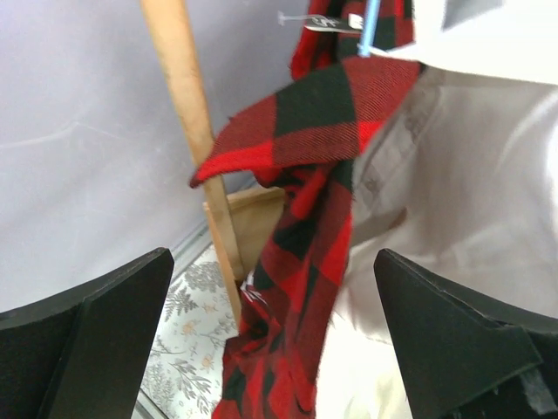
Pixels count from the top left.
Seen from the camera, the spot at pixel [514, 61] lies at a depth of 13 centimetres.
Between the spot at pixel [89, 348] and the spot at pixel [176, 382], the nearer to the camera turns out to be the spot at pixel [89, 348].
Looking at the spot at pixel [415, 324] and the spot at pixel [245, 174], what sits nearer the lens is the spot at pixel [415, 324].
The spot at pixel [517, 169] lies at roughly 15 centimetres from the camera.
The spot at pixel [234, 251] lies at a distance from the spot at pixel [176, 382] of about 24 centimetres.
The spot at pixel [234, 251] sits 40 centimetres from the camera.
